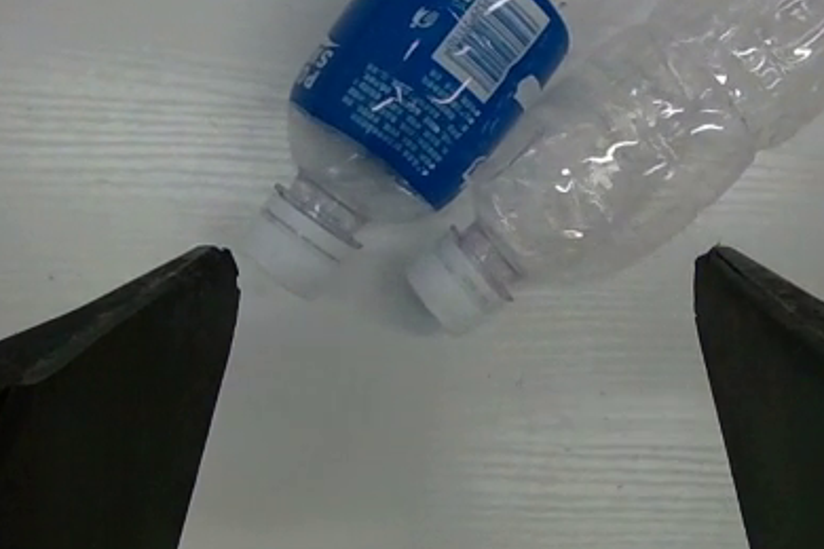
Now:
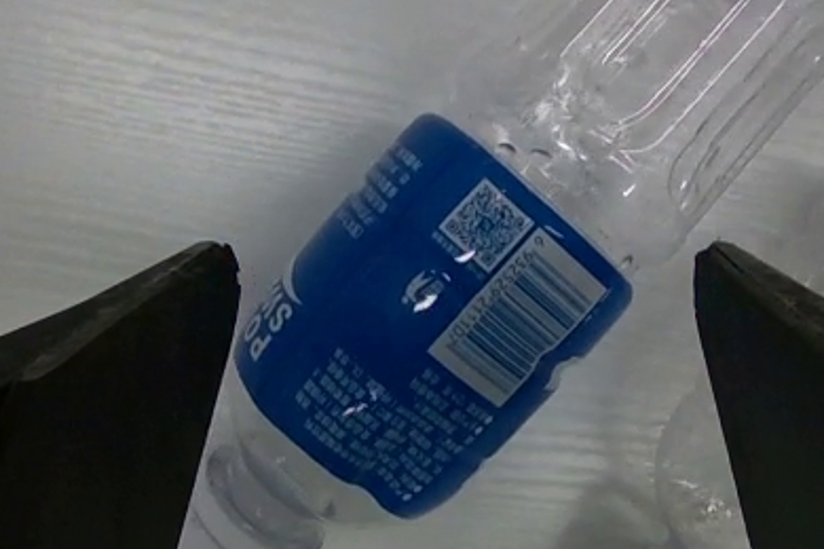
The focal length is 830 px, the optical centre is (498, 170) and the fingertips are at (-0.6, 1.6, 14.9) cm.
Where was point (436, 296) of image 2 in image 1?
[433, 21]
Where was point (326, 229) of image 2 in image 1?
[351, 2]
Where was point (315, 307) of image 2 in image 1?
[350, 44]
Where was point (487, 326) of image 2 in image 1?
[470, 40]
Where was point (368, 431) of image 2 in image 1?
[395, 116]
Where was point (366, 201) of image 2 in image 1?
out of view
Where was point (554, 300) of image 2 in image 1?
[515, 23]
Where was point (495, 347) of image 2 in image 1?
[478, 55]
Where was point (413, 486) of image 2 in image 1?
[428, 163]
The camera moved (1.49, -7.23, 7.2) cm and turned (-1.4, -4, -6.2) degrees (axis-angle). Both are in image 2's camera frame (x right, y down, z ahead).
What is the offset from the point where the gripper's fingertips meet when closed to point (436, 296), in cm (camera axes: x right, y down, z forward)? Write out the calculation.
Same point in image 1: (433, 21)
Lens distortion: small
Without the rotation = (433, 21) rotated by (1.4, 4, 6.2) degrees = (508, -3)
Parallax in y = -3 - 296 = -299 px
Pixels from centre = -3 - 170 = -173 px
Depth = (focal length * move down - pixels from centre * move ahead) / parallax = (830 * (-7.23) - (-173) * 7.2) / (-299) = (-6000.9 - (-1245.6)) / (-299) = -4755.3 / (-299) = 15.9 cm
Right of the camera = (x - centre x) * depth / focal length = (436 - 498) * 15.9 / 830 = -1.2 cm
Down from the camera = (y - centre y) * depth / focal length = (296 - 170) * 15.9 / 830 = 2.4 cm
From the fingertips = (right, down, depth) - fingertips = (-1.2, 2.4, 15.9) - (-0.6, 1.6, 14.9) = (-0.6, 0.8, 1.0) cm
Would closing now pinch that exact spot? maybe
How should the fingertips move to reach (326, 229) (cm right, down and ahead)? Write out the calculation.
Same point in image 1: (351, 2)
Lens distortion: small
Without the rotation = (351, 2) rotated by (1.4, 4, 6.2) degrees = (429, -29)
Parallax in y = -29 - 229 = -258 px
Pixels from centre = -29 - 170 = -199 px
Depth = (focal length * move down - pixels from centre * move ahead) / parallax = (830 * (-7.23) - (-199) * 7.2) / (-258) = (-6000.9 - (-1432.8)) / (-258) = -4568.1 / (-258) = 17.7 cm
Right of the camera = (x - centre x) * depth / focal length = (326 - 498) * 17.7 / 830 = -3.7 cm
Down from the camera = (y - centre y) * depth / focal length = (229 - 170) * 17.7 / 830 = 1.3 cm
From the fingertips = (right, down, depth) - fingertips = (-3.7, 1.3, 17.7) - (-0.6, 1.6, 14.9) = (-3.1, -0.3, 2.8) cm
Would closing now pinch that exact spot? no
